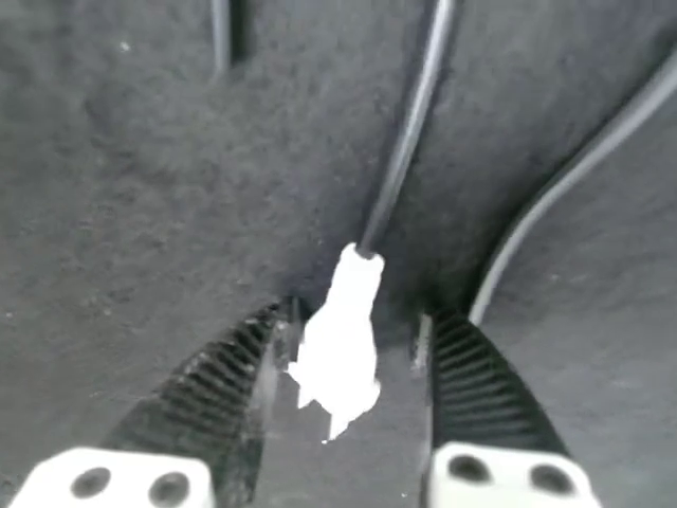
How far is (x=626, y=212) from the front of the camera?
9.7 centimetres

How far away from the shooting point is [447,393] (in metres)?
0.093

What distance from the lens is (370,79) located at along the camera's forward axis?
0.079 metres

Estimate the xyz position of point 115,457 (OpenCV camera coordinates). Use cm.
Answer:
(-3.5, 3.4, 7.7)

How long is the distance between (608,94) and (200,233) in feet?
0.264

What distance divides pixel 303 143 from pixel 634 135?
0.059m

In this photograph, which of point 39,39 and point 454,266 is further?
point 454,266

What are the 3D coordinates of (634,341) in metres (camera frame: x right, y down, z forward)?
(0.078, 0.024, 0.124)

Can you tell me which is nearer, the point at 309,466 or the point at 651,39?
the point at 651,39

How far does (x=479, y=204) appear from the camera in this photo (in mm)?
96

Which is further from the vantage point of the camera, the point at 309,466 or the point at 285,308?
the point at 309,466

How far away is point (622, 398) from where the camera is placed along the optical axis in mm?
142

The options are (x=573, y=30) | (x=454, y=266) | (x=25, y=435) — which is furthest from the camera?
(x=25, y=435)

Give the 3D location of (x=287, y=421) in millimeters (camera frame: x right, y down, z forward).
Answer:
(-14, 56, 154)

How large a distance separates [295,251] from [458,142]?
0.041 m

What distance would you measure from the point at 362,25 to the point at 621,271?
0.260 ft

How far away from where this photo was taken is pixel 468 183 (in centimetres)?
9.3

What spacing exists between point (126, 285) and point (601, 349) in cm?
12.1

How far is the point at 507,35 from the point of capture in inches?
2.93

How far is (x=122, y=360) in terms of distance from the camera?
0.133m

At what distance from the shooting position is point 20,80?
8.0 centimetres

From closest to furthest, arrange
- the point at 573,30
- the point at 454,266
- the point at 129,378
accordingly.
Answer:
the point at 573,30
the point at 454,266
the point at 129,378

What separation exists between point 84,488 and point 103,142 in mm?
58
